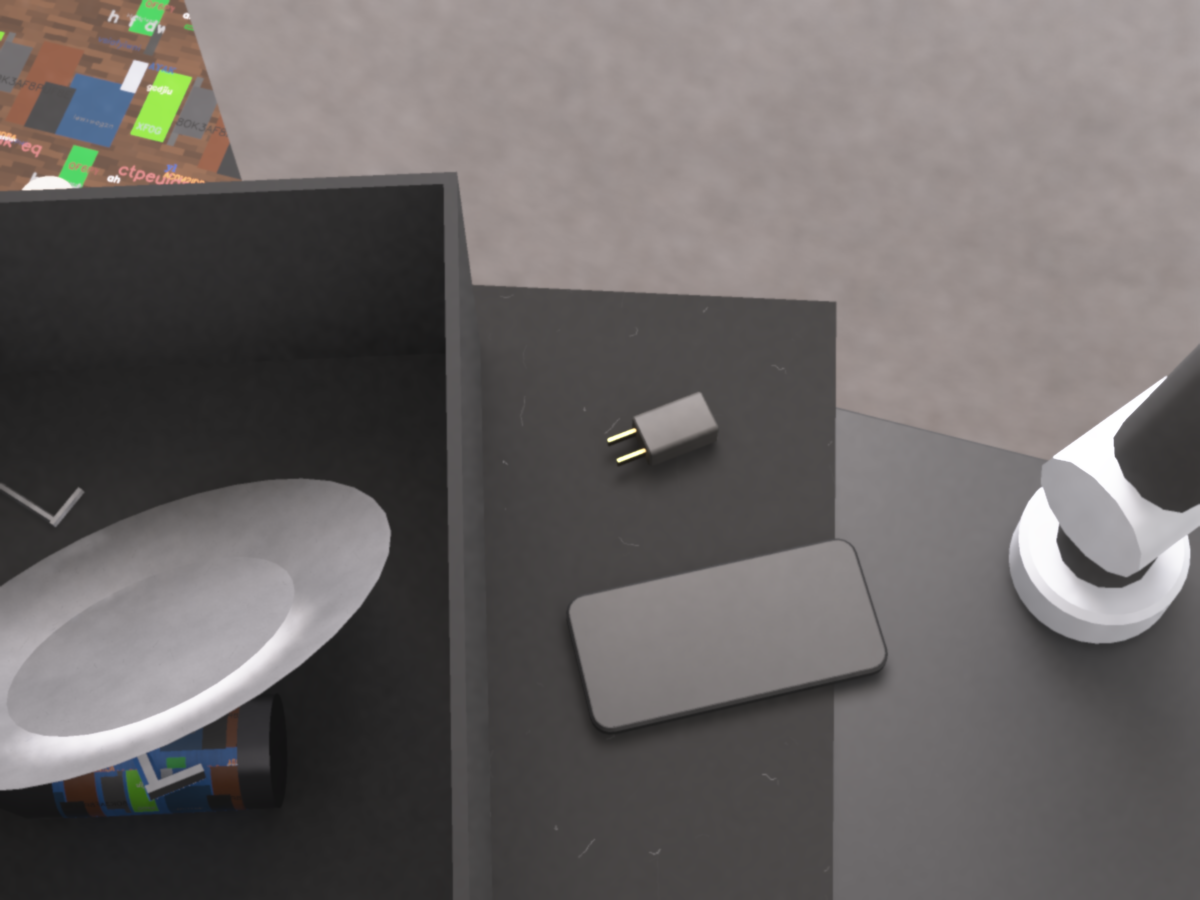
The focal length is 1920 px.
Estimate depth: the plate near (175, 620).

~909mm.

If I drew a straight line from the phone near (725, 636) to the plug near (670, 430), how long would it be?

~114mm.

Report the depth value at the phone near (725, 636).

~967mm.

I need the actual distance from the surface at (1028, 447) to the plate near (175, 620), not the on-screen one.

~928mm.

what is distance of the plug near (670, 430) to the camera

~1006mm.

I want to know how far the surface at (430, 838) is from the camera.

~930mm.

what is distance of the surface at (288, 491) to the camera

~972mm.

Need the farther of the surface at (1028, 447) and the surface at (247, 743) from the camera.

The surface at (1028, 447).

